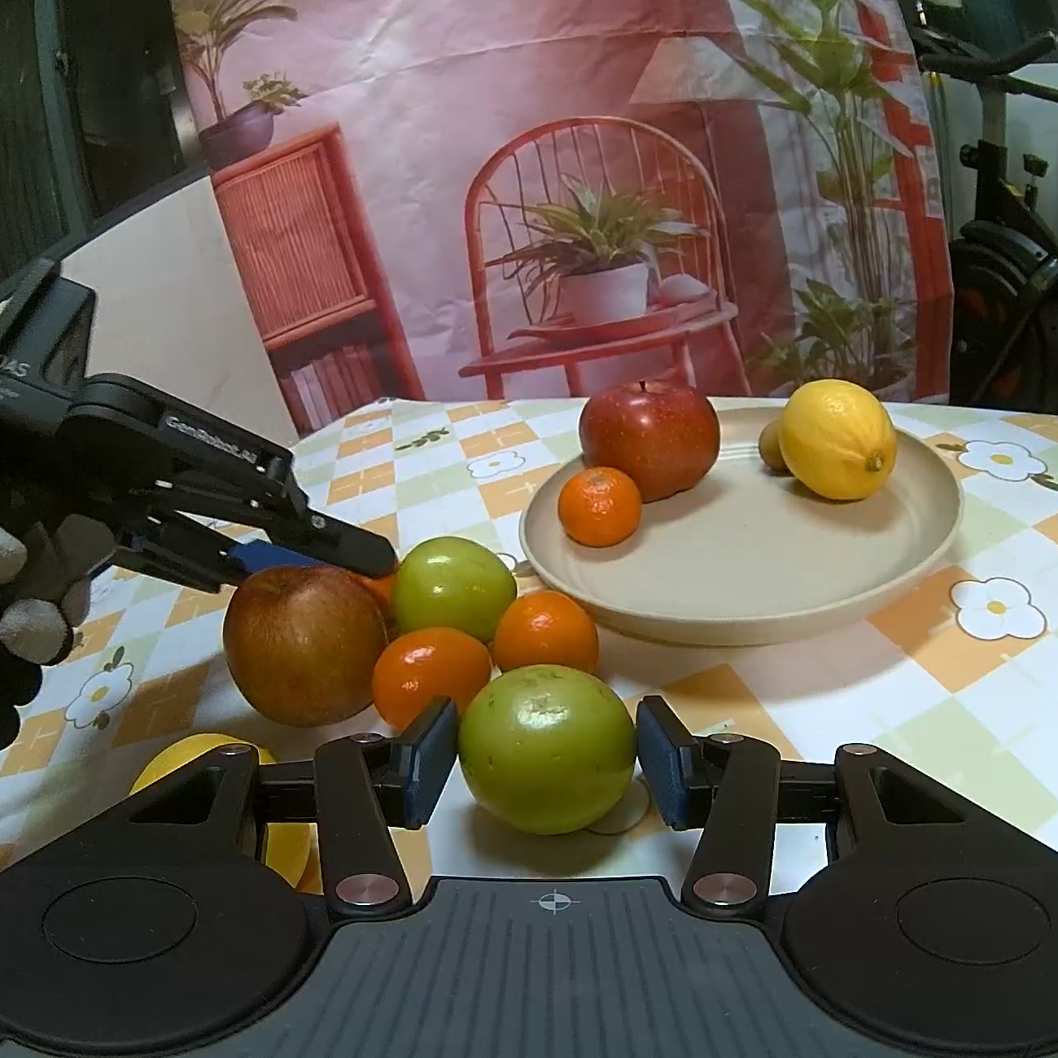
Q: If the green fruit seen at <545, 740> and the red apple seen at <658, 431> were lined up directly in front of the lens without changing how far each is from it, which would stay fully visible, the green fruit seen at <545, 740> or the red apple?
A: The green fruit.
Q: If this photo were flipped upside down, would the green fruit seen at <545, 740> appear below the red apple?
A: No.
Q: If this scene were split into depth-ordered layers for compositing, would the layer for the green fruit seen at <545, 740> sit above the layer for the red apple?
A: Yes.
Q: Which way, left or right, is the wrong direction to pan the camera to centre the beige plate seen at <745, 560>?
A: Left.
